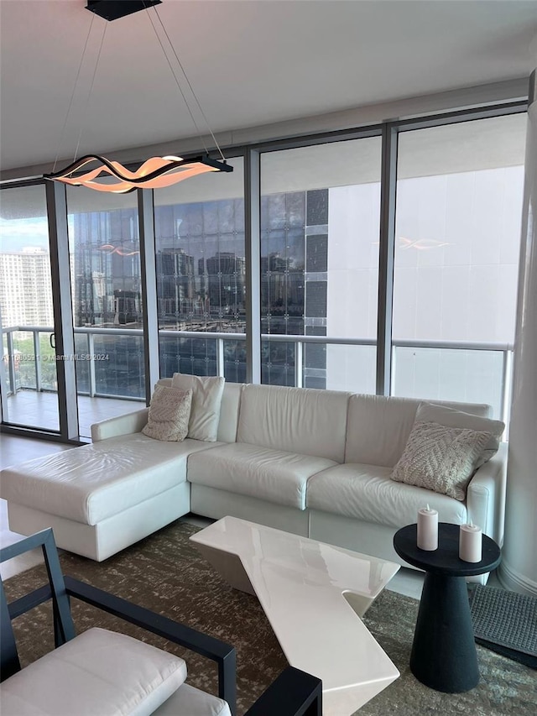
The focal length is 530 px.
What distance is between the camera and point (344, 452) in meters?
3.46

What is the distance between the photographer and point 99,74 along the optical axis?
9.82ft

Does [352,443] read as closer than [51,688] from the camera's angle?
No

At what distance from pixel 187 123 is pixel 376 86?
143 centimetres

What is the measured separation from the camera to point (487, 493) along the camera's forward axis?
101 inches

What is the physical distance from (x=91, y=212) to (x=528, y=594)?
467cm

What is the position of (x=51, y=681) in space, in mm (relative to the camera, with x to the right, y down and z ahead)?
(-526, 784, 1282)

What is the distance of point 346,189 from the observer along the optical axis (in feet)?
13.2

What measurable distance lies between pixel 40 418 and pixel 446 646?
15.9 ft

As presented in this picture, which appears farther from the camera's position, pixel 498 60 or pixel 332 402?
pixel 332 402

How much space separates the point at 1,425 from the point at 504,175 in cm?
539

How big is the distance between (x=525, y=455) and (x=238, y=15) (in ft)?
8.21

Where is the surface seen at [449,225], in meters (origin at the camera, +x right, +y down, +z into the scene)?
(1.30, -0.96, 3.81)

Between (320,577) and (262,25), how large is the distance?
2.48 m

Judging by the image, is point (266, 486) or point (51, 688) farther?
point (266, 486)

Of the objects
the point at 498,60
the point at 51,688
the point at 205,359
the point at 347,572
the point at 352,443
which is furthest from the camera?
the point at 205,359

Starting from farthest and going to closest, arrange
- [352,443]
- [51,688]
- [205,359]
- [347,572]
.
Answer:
[205,359], [352,443], [347,572], [51,688]

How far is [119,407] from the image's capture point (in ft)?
17.3

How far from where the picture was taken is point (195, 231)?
4.62 meters

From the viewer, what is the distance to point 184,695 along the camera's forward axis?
138cm

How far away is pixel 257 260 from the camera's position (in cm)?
427

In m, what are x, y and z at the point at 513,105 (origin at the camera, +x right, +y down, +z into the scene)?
(1.49, -1.53, 3.21)

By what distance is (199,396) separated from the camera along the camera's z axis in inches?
154
